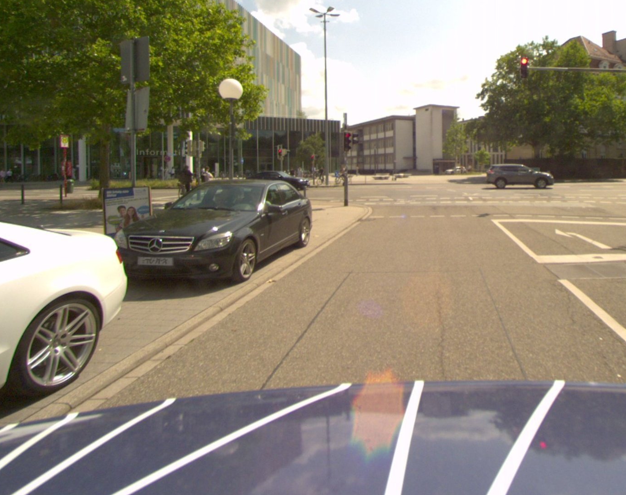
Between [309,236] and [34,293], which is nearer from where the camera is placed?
[34,293]

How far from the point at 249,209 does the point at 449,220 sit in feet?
23.3

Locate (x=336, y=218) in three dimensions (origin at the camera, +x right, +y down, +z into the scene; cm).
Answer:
(94, -102, 1487)

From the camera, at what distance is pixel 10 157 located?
232 feet

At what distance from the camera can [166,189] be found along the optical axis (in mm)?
36753

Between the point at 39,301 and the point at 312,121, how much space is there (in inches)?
2870

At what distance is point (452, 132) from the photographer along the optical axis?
5909 centimetres

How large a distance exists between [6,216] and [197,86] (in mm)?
7743

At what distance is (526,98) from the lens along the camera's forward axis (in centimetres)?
4427

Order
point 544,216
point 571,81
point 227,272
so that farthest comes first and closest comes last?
point 571,81 > point 544,216 > point 227,272

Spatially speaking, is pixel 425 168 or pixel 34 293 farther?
pixel 425 168

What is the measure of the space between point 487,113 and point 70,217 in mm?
43684

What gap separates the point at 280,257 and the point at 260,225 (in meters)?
1.68

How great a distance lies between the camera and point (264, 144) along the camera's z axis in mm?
71596

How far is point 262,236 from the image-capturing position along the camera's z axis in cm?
696

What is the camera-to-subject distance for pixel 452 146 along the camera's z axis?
59688 millimetres

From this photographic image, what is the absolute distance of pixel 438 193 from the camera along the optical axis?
2342 centimetres

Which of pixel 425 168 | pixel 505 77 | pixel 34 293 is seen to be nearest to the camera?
pixel 34 293

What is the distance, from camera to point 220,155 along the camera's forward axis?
70244mm

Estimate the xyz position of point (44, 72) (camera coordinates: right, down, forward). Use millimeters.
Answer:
(-9139, -6348, 16763)

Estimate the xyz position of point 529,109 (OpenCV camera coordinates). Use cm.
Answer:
(2293, -1434, 3869)

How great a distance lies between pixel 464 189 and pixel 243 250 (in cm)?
2230

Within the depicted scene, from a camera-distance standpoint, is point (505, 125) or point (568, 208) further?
point (505, 125)
